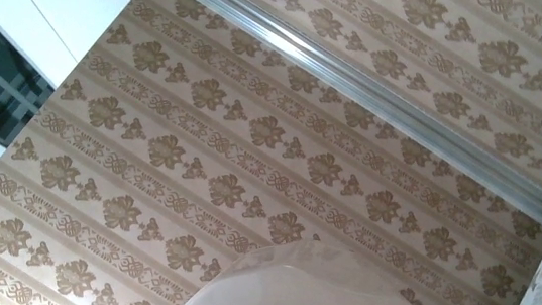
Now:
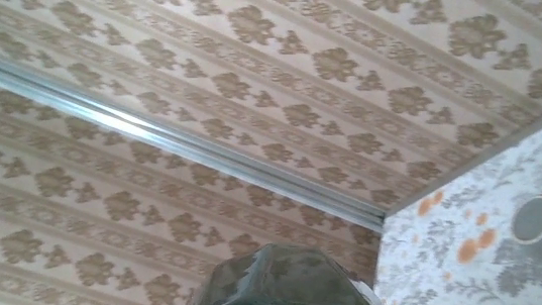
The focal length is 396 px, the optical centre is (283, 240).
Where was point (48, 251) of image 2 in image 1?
[188, 162]
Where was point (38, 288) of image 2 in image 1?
[172, 195]
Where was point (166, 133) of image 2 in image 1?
[328, 62]
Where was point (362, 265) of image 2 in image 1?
[516, 261]
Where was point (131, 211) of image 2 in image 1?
[274, 139]
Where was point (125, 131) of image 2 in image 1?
[287, 53]
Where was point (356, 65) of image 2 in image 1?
out of view
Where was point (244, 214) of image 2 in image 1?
[391, 169]
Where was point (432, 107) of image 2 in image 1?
out of view
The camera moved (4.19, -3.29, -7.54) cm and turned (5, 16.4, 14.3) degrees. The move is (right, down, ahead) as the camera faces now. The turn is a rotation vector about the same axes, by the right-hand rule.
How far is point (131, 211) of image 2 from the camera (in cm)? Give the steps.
Same point in image 1: (274, 139)
Lens distortion: small
Corrected for the turn = (274, 139) rotated by (-5, -16.4, -14.3) degrees = (137, 190)
Shift in y = 190 - 211 = -21 px
Pixels from centre = 190 - 240 = -50 px
Depth = (focal length * move down - pixels from centre * move ahead) / shift = (396 * (-3.29) - (-50) * (-7.54)) / (-21) = (-1302.84 - 377) / (-21) = -1679.84 / (-21) = 80.0 cm
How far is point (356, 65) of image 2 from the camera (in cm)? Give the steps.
Same point in image 1: out of view, so can't triangulate
Estimated depth: about 58.9 cm
